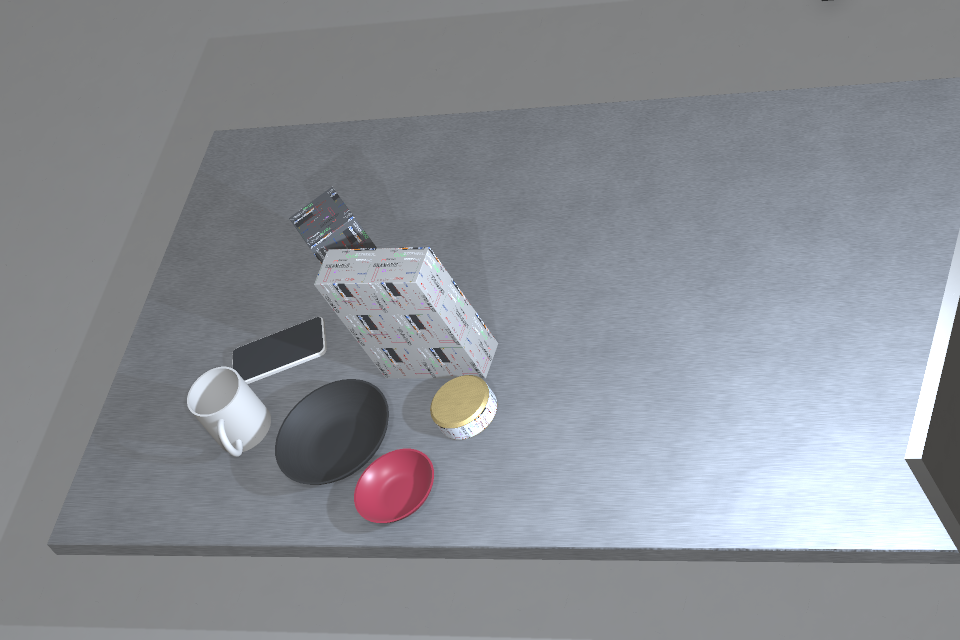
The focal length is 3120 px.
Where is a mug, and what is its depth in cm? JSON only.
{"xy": [229, 410], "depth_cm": 418.9}
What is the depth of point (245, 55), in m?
5.80
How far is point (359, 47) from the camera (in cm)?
567.3
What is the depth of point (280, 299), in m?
4.40
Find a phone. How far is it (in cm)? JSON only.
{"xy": [280, 350], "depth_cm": 432.4}
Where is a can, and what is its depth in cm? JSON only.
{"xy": [463, 407], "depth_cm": 407.2}
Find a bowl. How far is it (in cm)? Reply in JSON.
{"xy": [332, 432], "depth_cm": 419.1}
